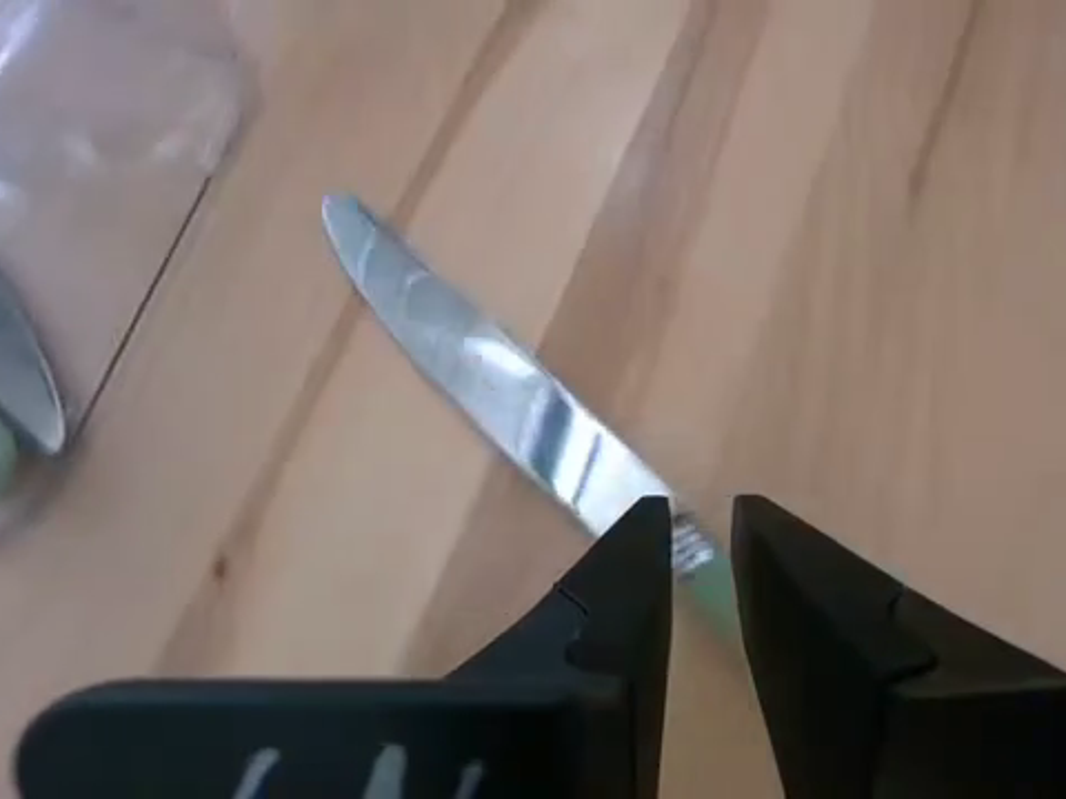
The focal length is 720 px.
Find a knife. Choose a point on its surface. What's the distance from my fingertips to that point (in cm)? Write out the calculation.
Where the fingertips would meet: pixel (696, 532), depth ≈ 11.0 cm
Knife: pixel (523, 409), depth ≈ 14.5 cm
Forward = object depth − fingertip depth = 14.5 − 11.0 = 3.5 cm
Right of the fingertips ≈ -3.2 cm
Down from the fingertips ≈ -1.8 cm
Distance = √(forward² + right² + down²) = √(3.5² + (-3.2)² + (-1.8)²) = 5.1 cm
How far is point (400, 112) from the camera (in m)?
0.17
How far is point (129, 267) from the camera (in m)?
0.16
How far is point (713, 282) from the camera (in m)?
0.16
